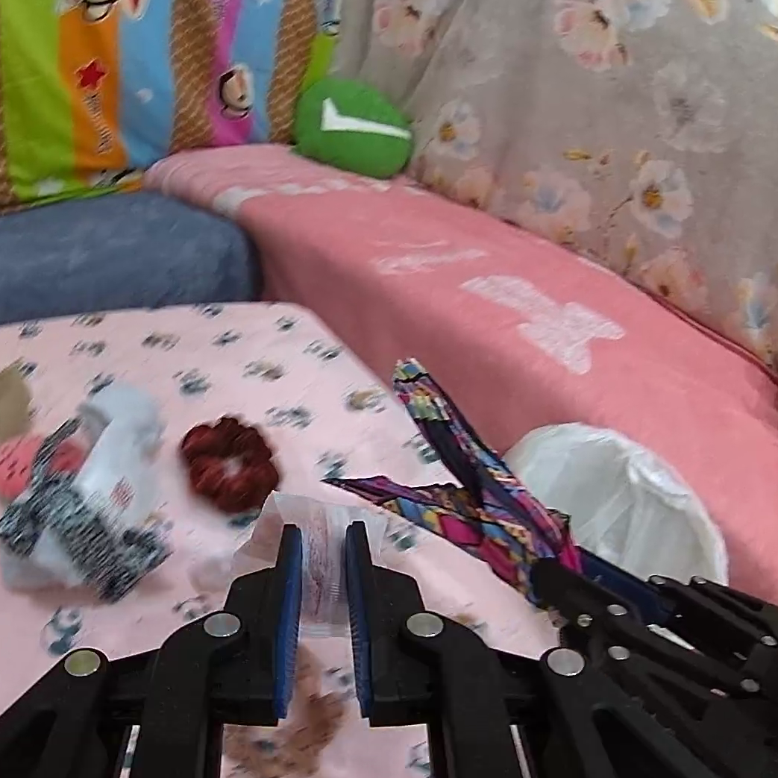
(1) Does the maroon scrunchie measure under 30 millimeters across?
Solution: no
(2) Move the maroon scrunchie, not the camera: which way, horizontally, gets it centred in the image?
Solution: right
